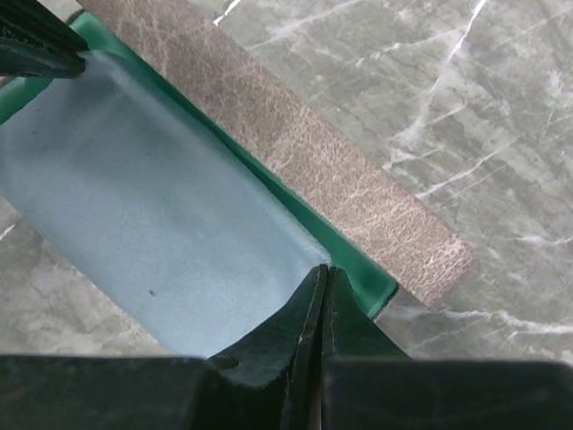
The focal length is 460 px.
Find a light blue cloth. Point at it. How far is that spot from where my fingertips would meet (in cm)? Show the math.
Where the fingertips would meet: pixel (327, 281), depth ≈ 14.9 cm
Light blue cloth: pixel (104, 164), depth ≈ 16.6 cm
Ahead = object depth - fingertip depth = 16.6 - 14.9 = 1.7 cm
Right of the fingertips ≈ -8.1 cm
Down from the fingertips ≈ -4.0 cm
Straight-line distance = √(ahead² + right² + down²) = √(1.7² + (-8.1)² + (-4.0)²) = 9.2 cm
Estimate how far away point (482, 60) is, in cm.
19.1
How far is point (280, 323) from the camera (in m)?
0.098
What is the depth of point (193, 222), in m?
0.166
